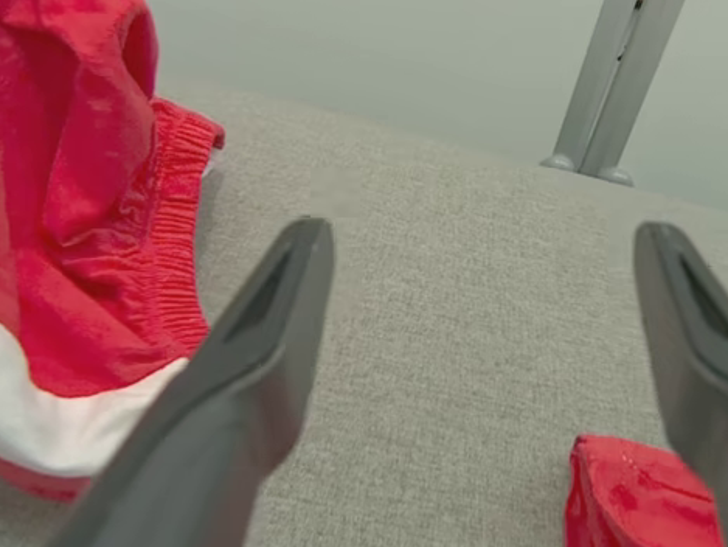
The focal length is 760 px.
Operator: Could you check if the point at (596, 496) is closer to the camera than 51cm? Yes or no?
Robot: Yes
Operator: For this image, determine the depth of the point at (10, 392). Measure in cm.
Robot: Approx. 19cm
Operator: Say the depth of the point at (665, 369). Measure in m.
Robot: Approx. 0.09m
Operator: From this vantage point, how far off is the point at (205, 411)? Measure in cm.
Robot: Approx. 8cm
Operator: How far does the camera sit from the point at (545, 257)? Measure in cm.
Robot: Approx. 36cm
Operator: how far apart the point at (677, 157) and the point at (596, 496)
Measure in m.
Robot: Approx. 0.65m
